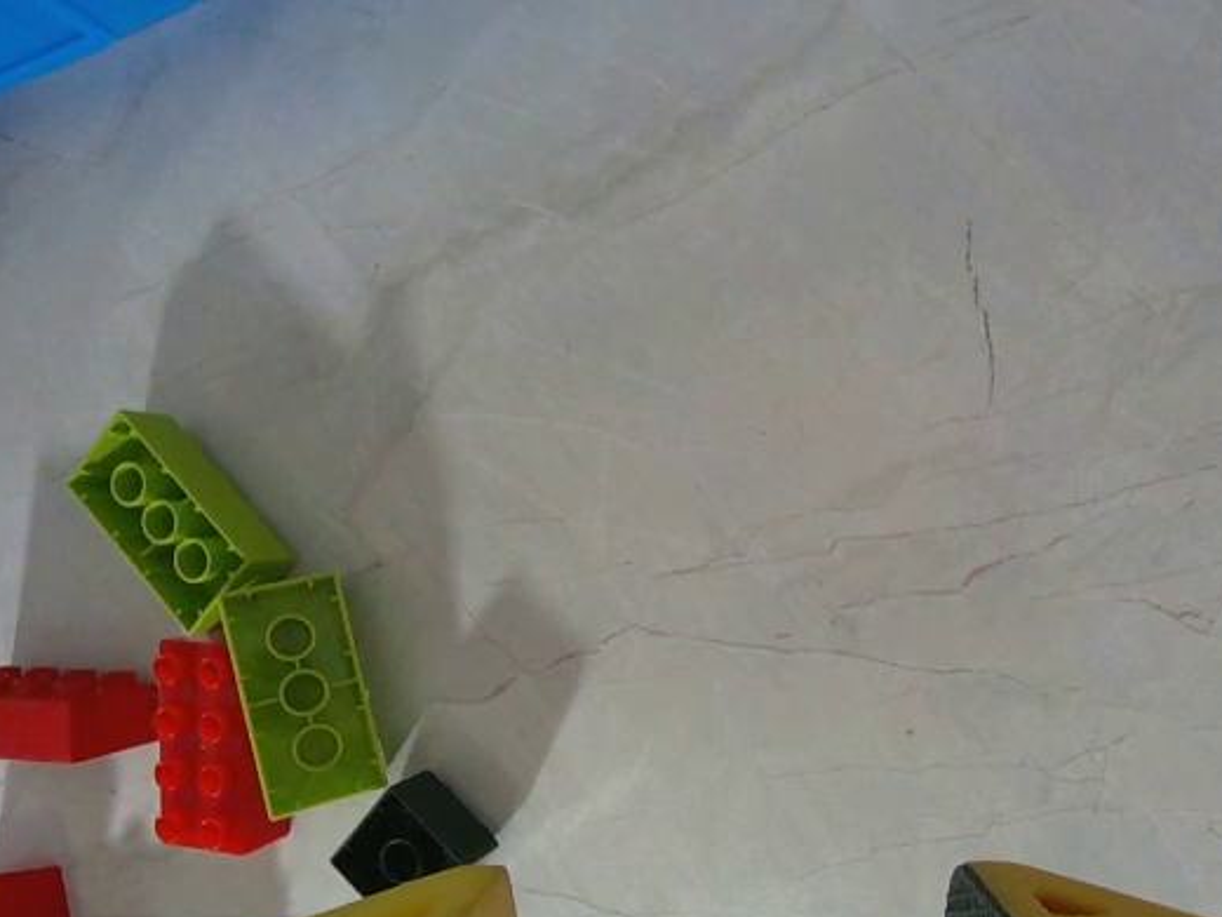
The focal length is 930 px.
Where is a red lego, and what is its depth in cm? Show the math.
Location: (207, 774)
Edges: (219, 644), (223, 853)
Size in the image = sqrt((223 - 219)^2 + (853 - 644)^2) = 209 px
Actual size: about 6.2 cm
Distance from the camera = focal length * actual size / size in the image = 930 * 6.2 / 209 = 27.6 cm
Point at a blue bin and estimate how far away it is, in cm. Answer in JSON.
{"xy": [27, 36], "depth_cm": 26.1}
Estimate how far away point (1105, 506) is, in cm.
22.6
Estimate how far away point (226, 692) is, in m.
0.272
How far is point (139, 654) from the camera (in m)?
0.302
